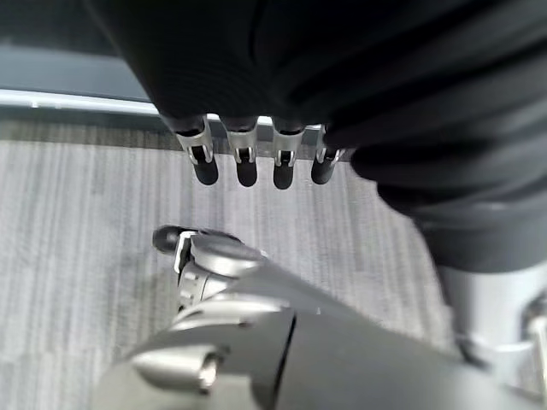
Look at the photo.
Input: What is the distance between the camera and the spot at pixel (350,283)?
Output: 26.1 in
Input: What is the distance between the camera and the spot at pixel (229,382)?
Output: 3.3 in
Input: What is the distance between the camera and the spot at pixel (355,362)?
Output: 3.5 in
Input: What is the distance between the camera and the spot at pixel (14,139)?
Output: 22.3 in
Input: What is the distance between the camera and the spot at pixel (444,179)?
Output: 2.4 in
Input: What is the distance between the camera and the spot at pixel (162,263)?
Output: 23.1 in
